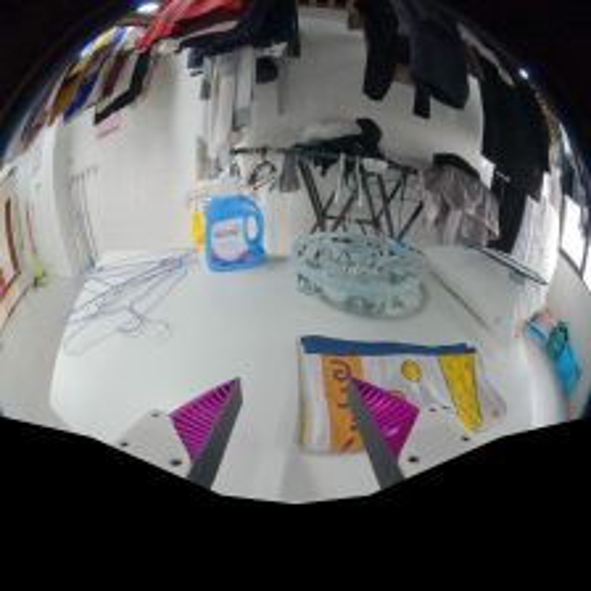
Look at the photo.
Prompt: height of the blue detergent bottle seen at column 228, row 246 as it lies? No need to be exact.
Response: I'd say 8 inches.

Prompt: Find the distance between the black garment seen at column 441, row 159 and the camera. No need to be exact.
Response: About 39 inches.

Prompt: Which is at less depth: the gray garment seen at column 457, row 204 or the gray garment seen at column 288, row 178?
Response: The gray garment seen at column 457, row 204 is nearer the lens.

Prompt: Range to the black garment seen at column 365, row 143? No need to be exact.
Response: Estimated at 41 inches.

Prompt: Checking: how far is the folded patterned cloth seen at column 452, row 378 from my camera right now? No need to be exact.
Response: It's about 12 inches away.

